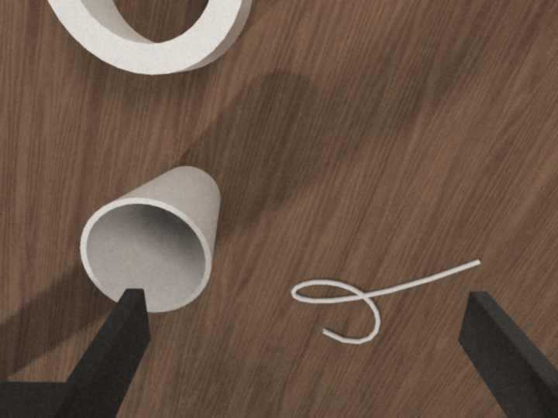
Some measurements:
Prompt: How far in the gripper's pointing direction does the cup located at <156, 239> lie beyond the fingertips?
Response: Roughly 14.0 cm ahead of the tips.

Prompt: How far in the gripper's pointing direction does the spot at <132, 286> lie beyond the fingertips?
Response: Roughly 9.2 cm ahead of the tips.

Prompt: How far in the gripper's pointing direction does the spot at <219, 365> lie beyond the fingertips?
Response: Roughly 17.5 cm ahead of the tips.

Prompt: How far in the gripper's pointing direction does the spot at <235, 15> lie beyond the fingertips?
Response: Roughly 12.6 cm ahead of the tips.

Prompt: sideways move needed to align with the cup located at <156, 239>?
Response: Should be 9.3 cm left.

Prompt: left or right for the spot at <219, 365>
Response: Left, as far as I can tell.

